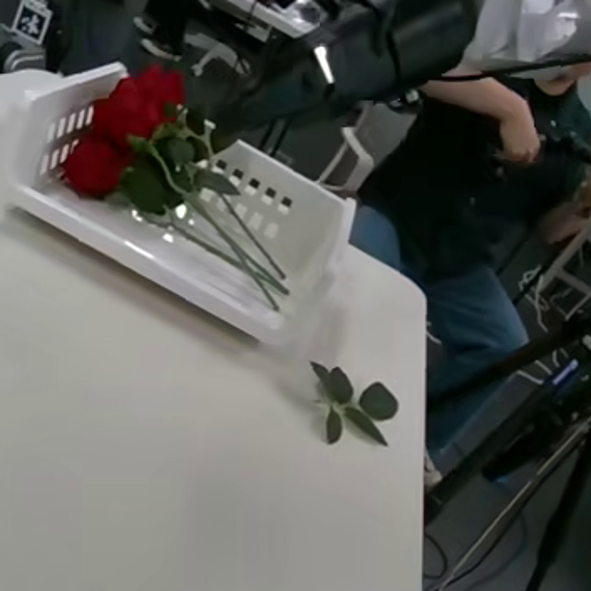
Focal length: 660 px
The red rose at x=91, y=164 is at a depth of 74 centimetres.
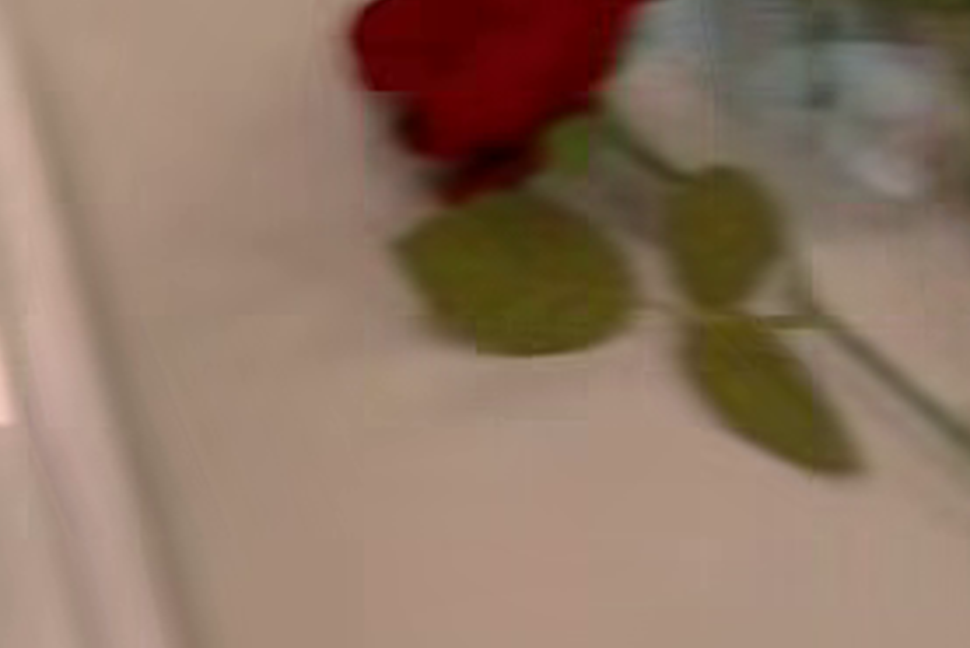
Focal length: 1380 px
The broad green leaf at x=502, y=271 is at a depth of 37 centimetres.
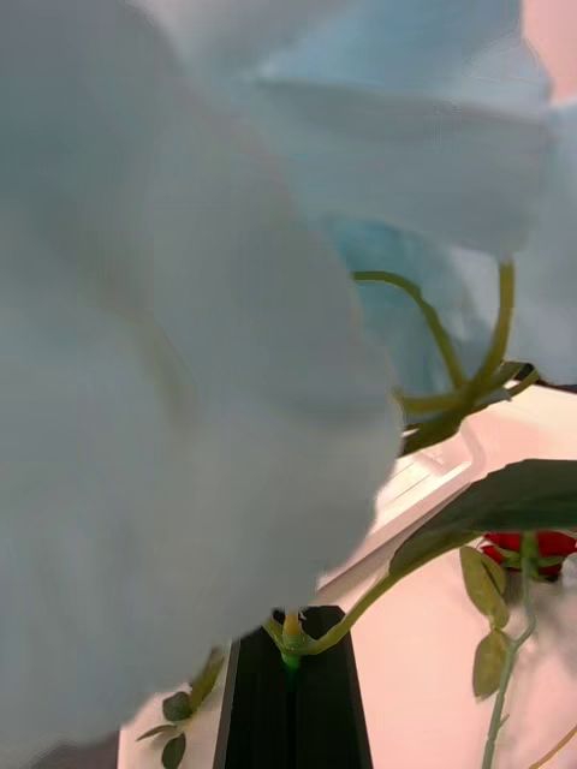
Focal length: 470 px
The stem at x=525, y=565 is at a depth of 44 centimetres.
